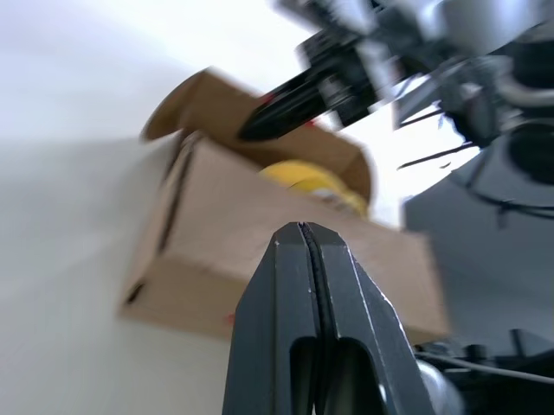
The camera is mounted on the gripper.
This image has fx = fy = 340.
(1) Please verify whether the lens is less than 5.4 inches from the surface at column 386, row 77.
Solution: No
(2) Give me the range from the camera to the surface at column 140, row 169. (Unit: inches)
Solution: 8.1 inches, roughly.
(3) What is the distance between the camera and the surface at column 266, row 139 (inches)?
Solution: About 9.5 inches.
(4) Of the surface at column 186, row 266 and the surface at column 283, row 94, which lies nearer to the camera?
Solution: The surface at column 186, row 266 is closer.
(5) What's the distance from my viewpoint to the surface at column 280, row 292 (inches)?
Solution: 2.5 inches.
(6) Check whether the distance from the camera to the surface at column 163, row 231 exceeds 7.2 inches.
Solution: No
